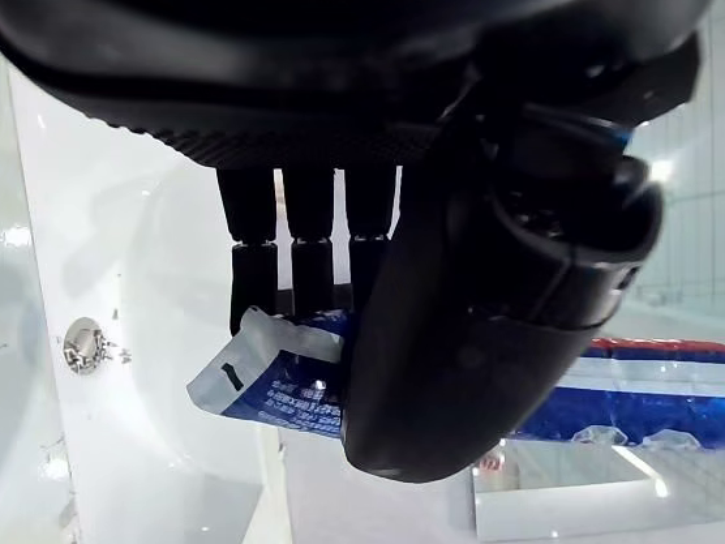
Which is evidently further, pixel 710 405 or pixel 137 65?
pixel 710 405

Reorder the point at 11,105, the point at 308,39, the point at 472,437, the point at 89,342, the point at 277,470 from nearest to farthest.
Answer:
the point at 308,39 → the point at 472,437 → the point at 11,105 → the point at 89,342 → the point at 277,470

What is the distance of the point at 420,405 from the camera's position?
0.064 m

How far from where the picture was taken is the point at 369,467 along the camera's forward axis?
0.079 meters

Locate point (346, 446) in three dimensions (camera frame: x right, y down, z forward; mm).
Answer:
(-3, 37, 83)

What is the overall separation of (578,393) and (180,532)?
44.0 centimetres

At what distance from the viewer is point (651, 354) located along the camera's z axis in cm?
10.2

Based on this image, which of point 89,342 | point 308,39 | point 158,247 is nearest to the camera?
point 308,39

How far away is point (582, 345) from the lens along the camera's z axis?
0.055 metres

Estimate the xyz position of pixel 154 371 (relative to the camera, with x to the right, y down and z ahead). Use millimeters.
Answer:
(-239, 115, 461)

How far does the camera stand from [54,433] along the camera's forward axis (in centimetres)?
19.3

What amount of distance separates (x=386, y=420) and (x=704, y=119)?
0.837 metres

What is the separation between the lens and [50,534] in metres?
0.180

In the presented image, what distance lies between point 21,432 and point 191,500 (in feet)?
1.048

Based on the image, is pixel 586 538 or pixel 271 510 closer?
pixel 271 510

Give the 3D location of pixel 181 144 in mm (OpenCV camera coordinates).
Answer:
(-28, -20, 63)

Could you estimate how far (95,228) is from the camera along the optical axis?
416 mm

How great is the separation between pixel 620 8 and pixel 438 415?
5.8cm

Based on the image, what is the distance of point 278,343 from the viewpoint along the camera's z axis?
10.1 centimetres

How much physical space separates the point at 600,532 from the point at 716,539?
0.181 meters

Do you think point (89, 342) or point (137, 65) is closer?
point (137, 65)

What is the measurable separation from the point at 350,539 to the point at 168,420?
1.111 feet

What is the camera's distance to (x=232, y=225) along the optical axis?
0.133m
